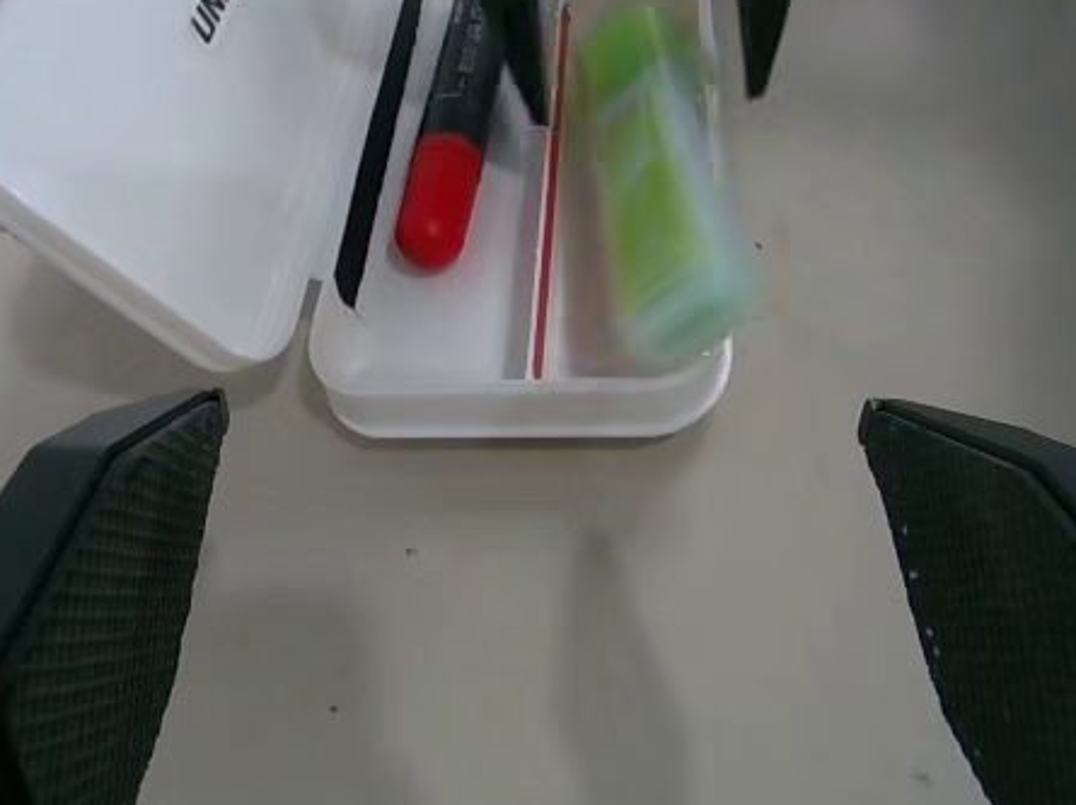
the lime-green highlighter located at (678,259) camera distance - 18.1 centimetres
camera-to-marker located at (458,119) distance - 23.3 centimetres
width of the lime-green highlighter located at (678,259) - 2.6 centimetres
